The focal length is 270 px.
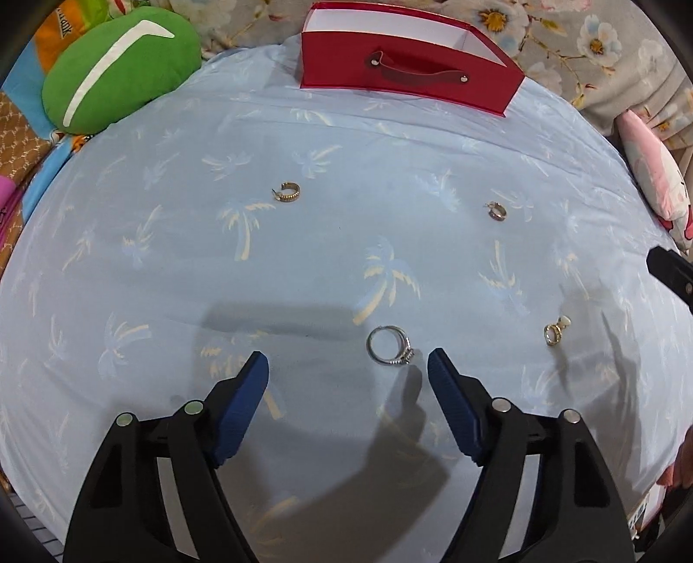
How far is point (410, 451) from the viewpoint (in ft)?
0.35

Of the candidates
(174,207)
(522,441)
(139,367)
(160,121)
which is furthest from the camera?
(160,121)

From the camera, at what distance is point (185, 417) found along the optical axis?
63mm

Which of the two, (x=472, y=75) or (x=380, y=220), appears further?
(x=472, y=75)

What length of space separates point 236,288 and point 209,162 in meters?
0.14

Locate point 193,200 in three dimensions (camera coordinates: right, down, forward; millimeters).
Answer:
(-118, -63, 175)

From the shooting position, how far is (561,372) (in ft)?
0.41

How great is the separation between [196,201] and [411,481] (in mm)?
228

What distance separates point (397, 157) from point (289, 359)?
0.18 metres

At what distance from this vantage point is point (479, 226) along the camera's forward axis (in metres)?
0.18

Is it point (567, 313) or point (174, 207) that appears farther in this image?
point (174, 207)

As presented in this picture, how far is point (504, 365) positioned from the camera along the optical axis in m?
0.13

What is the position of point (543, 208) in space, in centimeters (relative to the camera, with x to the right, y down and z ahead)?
(19.4, -7.1, 20.3)

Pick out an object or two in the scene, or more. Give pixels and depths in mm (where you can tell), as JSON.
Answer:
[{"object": "smaller hoop", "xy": [496, 211]}, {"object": "gold hoop earring", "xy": [286, 192]}, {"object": "silver ring", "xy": [390, 346]}, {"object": "gold pearl earring", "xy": [554, 334], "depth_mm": 139}]

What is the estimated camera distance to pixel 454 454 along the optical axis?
4.14 inches

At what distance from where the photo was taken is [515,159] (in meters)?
0.24

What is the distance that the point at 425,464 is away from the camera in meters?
0.10

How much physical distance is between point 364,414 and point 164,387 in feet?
0.35
